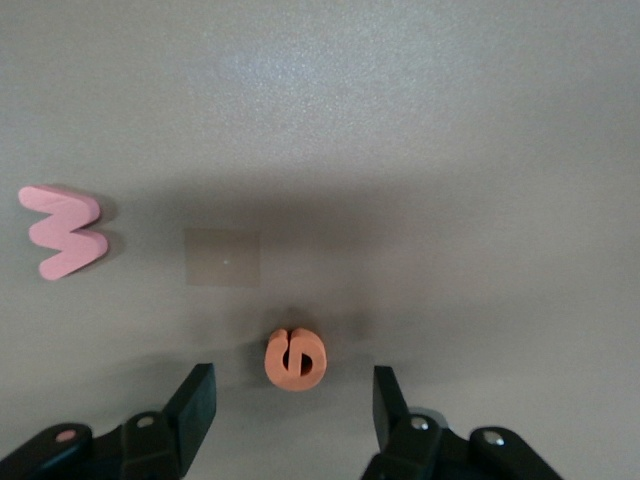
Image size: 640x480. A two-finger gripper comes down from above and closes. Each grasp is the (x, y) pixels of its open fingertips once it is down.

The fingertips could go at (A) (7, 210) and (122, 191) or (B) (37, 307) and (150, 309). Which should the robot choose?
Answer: A

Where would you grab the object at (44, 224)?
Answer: [[15, 234], [131, 221]]

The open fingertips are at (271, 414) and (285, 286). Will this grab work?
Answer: Yes

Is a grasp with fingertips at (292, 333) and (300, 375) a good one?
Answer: No

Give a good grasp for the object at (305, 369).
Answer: [[239, 355], [350, 354]]

